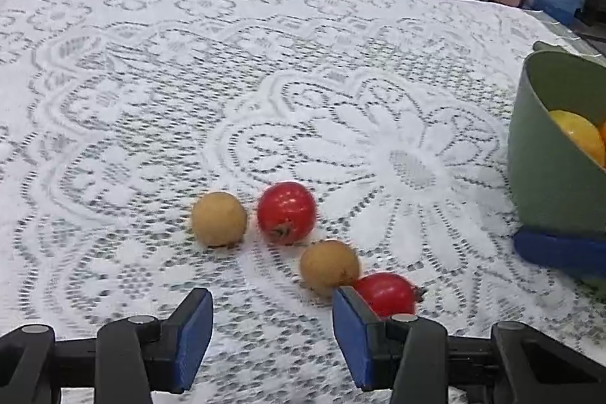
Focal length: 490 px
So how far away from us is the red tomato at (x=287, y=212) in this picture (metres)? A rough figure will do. 0.23 m.
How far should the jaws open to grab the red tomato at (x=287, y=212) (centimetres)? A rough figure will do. 3 cm.
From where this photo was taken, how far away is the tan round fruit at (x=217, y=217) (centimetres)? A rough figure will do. 22 cm.
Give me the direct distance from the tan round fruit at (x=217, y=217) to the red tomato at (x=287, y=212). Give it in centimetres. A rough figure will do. 3 cm.
